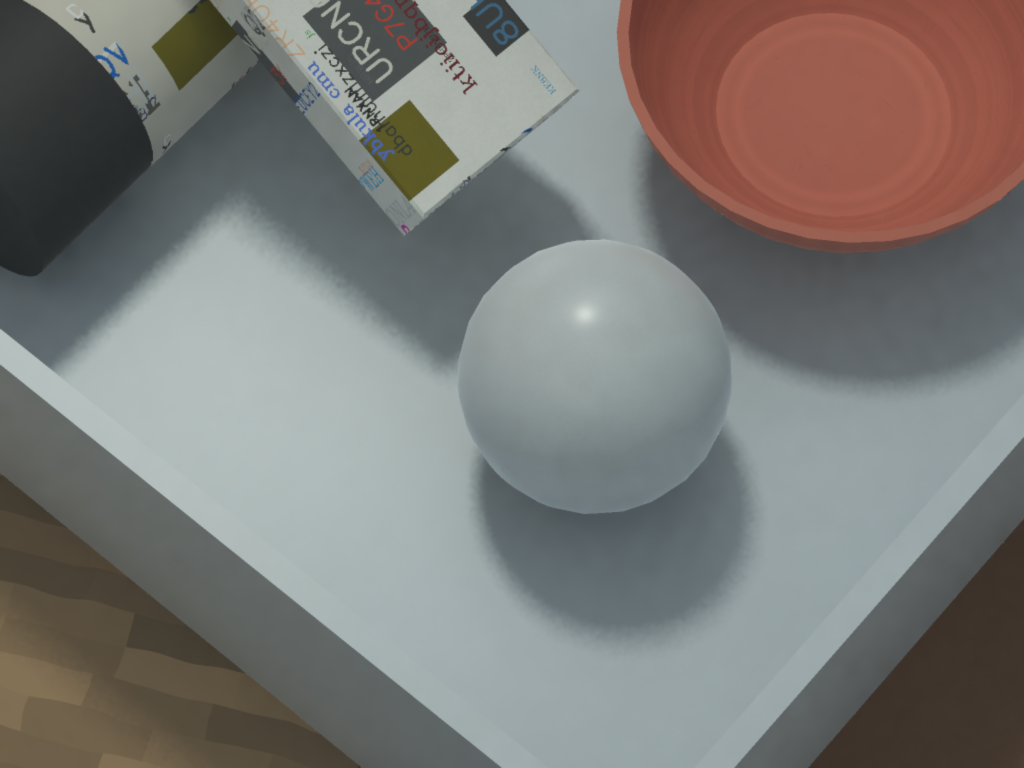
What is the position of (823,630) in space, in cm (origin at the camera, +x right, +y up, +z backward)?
(7.0, -5.5, -84.6)

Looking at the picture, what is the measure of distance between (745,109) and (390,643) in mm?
211

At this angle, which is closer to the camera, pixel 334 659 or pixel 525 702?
pixel 334 659

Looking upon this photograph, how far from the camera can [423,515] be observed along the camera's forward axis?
0.936 meters

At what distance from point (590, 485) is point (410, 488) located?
62 mm

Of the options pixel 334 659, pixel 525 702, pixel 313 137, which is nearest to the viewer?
pixel 334 659

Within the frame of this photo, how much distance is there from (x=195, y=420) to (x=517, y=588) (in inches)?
3.65

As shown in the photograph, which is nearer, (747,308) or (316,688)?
(316,688)

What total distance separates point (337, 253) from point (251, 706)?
4.92 inches

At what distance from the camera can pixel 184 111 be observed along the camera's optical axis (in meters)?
0.948

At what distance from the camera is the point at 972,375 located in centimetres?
95.6

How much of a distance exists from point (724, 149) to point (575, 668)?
14.9 cm

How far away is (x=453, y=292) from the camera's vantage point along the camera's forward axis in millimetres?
964

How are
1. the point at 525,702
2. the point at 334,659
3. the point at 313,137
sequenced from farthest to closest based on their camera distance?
the point at 313,137
the point at 525,702
the point at 334,659

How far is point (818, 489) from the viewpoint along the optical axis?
3.087ft

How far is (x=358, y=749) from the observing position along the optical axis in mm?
900

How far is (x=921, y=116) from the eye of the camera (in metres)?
0.984

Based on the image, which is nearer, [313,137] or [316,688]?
[316,688]

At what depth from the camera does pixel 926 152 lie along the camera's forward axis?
0.979 m

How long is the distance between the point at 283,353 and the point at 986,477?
193 mm

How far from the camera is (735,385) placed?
37.53 inches

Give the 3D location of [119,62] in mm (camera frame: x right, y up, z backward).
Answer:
(-97, 79, -929)

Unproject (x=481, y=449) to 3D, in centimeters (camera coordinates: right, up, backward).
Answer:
(-0.7, -1.6, -90.9)
